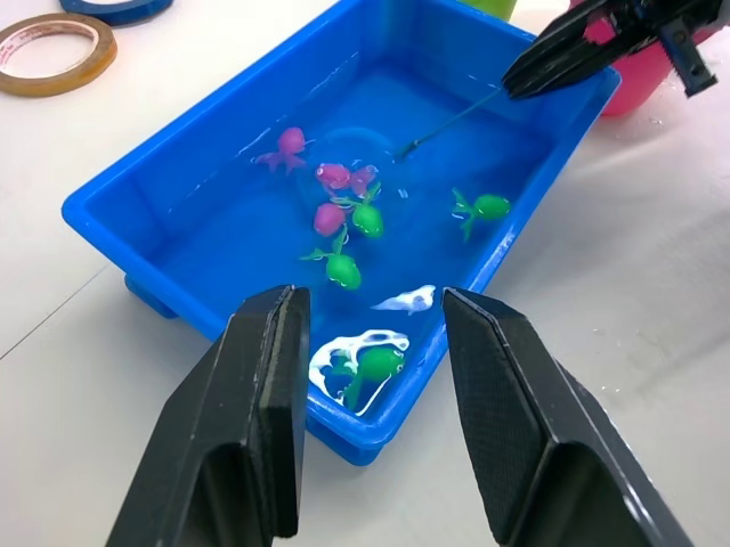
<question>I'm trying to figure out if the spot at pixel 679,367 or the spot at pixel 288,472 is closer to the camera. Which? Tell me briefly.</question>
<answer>Going with the spot at pixel 288,472.</answer>
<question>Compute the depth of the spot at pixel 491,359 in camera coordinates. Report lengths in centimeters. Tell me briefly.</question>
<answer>Roughly 7.2 cm from the viewpoint.</answer>
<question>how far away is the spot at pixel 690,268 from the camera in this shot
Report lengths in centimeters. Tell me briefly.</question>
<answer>32.3 cm or so.</answer>
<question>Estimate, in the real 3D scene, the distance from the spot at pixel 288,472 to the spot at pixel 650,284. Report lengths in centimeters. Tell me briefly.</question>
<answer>Somewhere around 33.1 cm.</answer>
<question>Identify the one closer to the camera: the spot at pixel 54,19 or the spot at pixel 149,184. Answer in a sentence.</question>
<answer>The spot at pixel 149,184 is closest.</answer>
